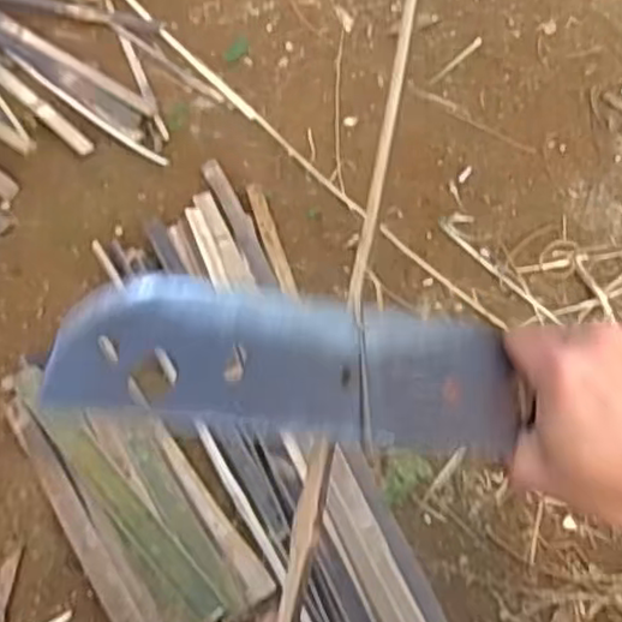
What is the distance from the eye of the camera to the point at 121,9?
5.189 feet

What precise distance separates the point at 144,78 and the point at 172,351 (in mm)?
1224

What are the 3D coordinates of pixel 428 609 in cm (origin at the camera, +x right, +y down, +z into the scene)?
(12.8, 31.6, 88.4)

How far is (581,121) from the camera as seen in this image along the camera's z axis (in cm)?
134.4

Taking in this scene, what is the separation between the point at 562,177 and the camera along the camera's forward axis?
1271 millimetres

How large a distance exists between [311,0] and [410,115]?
42.8 cm

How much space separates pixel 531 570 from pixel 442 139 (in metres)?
0.707

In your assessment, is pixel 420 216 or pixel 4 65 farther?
pixel 4 65

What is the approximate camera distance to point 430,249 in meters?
1.186

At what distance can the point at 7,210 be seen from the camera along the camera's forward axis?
1.282 m

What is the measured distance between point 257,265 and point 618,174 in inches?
24.49

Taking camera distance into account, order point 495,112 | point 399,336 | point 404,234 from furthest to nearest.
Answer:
point 495,112, point 404,234, point 399,336

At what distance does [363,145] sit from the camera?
131.9 cm

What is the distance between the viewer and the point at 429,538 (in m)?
0.952

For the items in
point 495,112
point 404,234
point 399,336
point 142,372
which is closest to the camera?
point 142,372

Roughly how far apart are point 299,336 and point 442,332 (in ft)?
0.247

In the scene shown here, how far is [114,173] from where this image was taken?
4.323 feet

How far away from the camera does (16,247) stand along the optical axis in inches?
48.81

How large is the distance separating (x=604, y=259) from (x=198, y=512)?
0.677 metres

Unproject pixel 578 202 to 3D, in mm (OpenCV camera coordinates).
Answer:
(434, -175, 1234)

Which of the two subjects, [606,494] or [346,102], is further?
[346,102]

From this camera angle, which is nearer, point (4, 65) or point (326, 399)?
point (326, 399)

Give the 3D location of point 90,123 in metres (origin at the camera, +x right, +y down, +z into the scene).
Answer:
(-0.377, -0.326, 1.389)
